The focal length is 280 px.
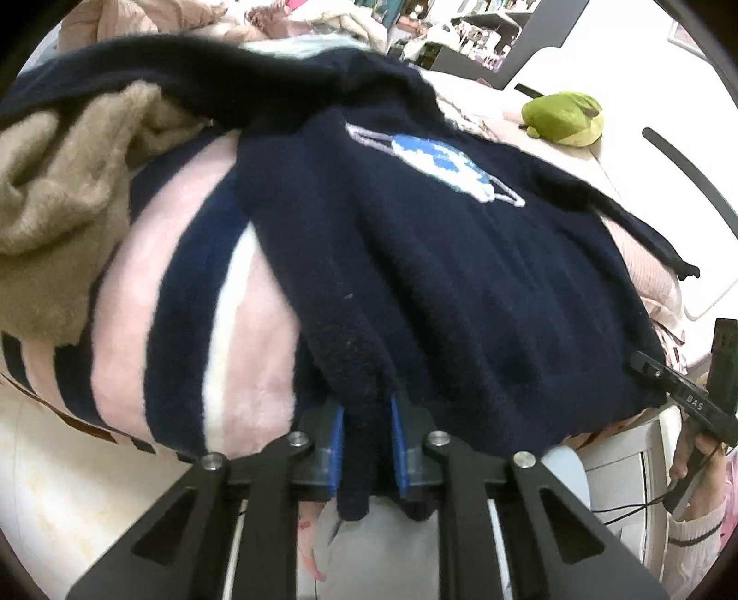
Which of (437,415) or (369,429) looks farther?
(437,415)

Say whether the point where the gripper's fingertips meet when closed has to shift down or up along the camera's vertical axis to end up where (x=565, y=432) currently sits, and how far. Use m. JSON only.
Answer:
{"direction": "down", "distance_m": 0.048}

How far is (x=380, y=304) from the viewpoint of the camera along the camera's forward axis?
0.137 meters

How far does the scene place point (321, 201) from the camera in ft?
0.497

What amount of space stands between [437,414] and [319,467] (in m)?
0.073

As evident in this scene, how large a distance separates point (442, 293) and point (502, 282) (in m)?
0.074

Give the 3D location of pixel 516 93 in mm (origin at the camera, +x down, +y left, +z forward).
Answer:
(-1098, -751, 954)

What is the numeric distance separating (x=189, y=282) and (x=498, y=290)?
179 mm

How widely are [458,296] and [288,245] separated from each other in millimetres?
92

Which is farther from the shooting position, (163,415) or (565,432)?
(565,432)

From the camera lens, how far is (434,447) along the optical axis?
0.074 m

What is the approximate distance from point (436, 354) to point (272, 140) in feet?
0.614

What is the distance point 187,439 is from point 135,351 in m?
0.046

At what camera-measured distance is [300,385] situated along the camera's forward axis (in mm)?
117

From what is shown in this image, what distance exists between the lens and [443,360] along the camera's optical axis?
0.131 metres

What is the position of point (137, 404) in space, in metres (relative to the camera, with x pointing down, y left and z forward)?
(0.042, 0.105, 0.092)

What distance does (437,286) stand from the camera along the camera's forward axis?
14.1 centimetres

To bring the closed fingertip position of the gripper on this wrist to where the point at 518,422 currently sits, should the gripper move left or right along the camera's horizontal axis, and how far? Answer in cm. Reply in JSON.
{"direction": "right", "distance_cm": 8.4}

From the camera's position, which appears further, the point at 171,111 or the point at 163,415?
the point at 171,111

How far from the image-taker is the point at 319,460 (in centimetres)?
7.2

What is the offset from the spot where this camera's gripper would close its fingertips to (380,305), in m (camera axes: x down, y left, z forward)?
(-0.038, -0.007, 0.006)

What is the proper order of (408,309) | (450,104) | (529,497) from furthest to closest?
(450,104), (408,309), (529,497)

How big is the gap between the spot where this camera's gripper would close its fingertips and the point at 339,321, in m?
0.037

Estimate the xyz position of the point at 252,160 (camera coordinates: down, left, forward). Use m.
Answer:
(-0.099, 0.075, 0.156)

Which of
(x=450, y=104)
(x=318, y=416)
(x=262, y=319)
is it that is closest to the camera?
(x=318, y=416)

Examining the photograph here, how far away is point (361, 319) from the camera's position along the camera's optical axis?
11.5cm

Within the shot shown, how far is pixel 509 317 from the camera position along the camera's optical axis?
0.163 metres
